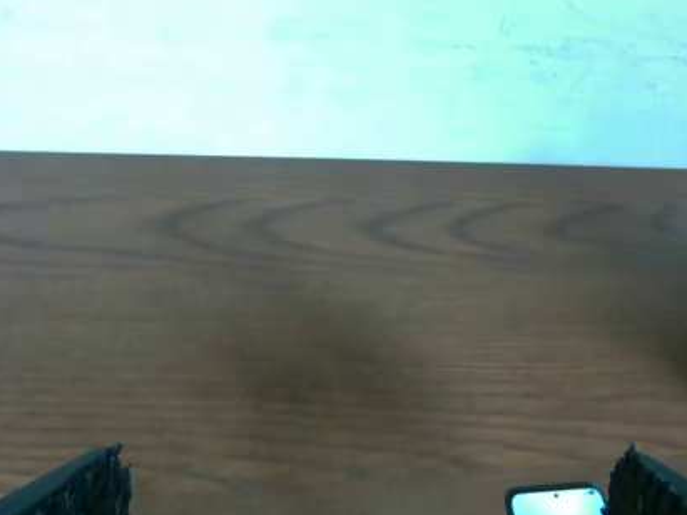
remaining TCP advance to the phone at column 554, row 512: 0.213m
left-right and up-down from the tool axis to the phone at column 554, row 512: 0.133m to the right, 0.250m down
